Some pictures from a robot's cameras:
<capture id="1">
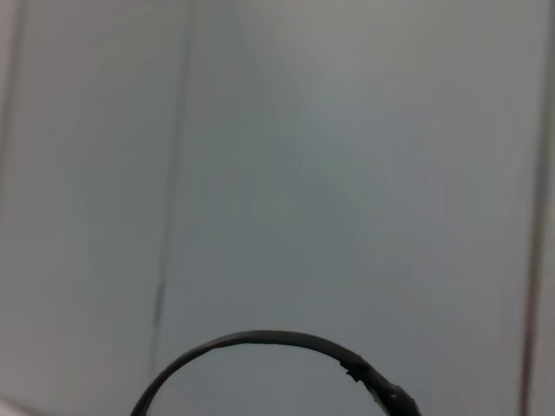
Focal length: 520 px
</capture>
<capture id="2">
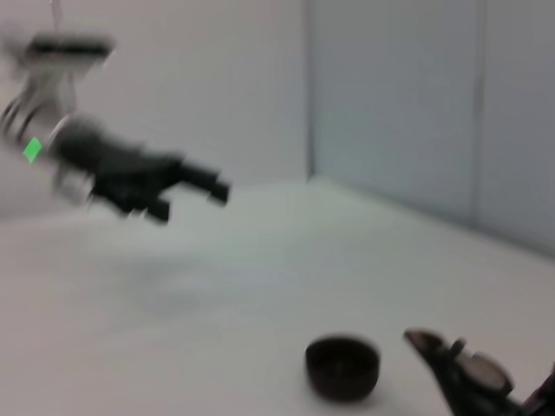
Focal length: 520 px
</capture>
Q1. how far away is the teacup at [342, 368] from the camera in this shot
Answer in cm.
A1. 37.9 cm

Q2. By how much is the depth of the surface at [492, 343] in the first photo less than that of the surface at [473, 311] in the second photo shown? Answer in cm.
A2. 8.6 cm

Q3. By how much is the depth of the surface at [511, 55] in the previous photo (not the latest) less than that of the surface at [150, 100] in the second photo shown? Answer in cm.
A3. 44.4 cm

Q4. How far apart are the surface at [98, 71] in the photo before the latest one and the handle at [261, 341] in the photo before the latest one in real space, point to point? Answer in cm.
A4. 42.3 cm

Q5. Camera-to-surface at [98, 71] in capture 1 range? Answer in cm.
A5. 69.5 cm

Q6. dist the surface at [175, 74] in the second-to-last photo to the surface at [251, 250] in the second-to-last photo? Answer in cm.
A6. 23.8 cm

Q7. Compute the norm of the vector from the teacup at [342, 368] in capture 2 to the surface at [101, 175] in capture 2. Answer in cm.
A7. 26.4 cm

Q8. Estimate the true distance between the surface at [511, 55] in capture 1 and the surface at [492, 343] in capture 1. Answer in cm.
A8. 20.9 cm

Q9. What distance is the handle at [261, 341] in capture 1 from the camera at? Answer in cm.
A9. 51.0 cm

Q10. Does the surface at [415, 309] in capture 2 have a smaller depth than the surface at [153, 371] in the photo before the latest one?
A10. yes

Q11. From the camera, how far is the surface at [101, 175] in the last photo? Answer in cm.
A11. 46.5 cm

